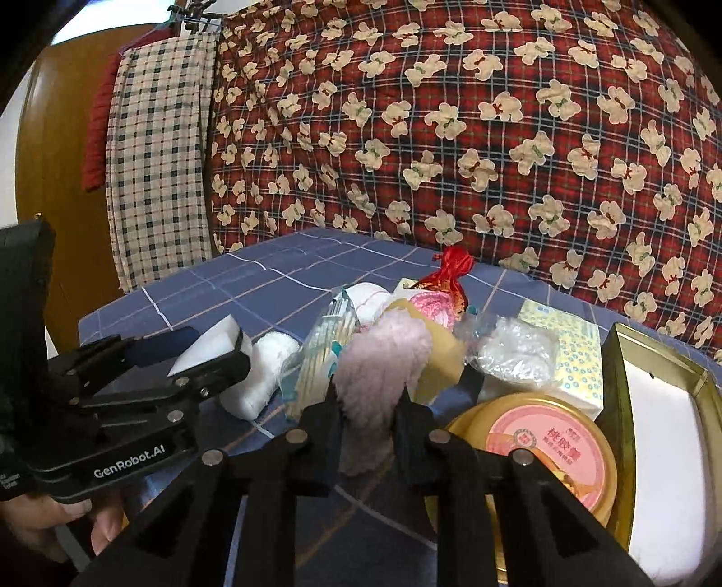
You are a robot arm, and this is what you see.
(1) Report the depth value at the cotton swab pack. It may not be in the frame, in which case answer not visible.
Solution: 17.6 cm.
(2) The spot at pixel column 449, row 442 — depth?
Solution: 7.5 cm.
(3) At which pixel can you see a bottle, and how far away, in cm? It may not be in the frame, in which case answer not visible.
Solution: not visible
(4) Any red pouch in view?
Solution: Yes.
